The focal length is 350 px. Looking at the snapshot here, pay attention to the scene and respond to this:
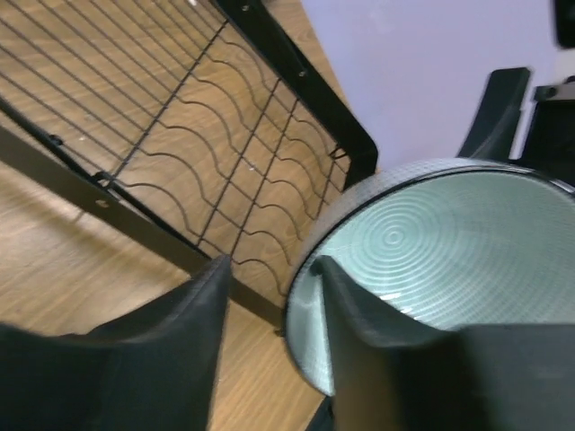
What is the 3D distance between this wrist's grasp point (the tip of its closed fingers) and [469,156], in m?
0.119

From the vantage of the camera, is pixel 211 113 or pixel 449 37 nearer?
pixel 211 113

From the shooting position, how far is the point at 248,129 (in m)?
0.419

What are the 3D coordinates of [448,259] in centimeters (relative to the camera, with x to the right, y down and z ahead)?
(6.8, 1.7, 15.0)

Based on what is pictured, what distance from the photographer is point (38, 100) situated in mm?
270

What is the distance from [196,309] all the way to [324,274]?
47 mm

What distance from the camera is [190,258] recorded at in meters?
0.280

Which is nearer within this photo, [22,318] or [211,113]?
[22,318]

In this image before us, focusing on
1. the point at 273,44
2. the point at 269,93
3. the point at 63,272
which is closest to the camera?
the point at 63,272

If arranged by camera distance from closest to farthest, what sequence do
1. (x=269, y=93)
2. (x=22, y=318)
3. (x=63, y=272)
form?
(x=22, y=318) < (x=63, y=272) < (x=269, y=93)

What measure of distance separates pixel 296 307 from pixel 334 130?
1.357 ft

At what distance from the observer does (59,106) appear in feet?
0.924

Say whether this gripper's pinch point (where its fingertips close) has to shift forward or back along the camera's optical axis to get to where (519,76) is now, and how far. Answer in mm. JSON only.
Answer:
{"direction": "forward", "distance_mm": 47}

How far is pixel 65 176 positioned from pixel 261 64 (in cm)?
31.0

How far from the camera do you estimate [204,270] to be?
4.88 inches

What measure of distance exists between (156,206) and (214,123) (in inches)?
4.77

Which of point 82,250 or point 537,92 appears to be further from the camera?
point 82,250

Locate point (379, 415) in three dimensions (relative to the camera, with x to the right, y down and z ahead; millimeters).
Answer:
(16, 36, 64)

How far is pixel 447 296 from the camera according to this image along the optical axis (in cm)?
15.3

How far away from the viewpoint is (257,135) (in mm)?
431

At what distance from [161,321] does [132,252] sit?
0.808ft

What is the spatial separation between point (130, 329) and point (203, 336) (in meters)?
0.036

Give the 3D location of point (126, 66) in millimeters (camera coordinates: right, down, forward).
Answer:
(-154, -144, 328)

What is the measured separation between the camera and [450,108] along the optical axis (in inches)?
22.14

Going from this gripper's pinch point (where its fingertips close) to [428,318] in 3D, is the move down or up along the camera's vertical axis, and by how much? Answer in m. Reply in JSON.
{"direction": "down", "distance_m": 0.025}

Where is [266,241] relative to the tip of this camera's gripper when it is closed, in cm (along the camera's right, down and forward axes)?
(-2.1, 0.7, 26.2)

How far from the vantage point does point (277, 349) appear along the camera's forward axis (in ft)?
1.289
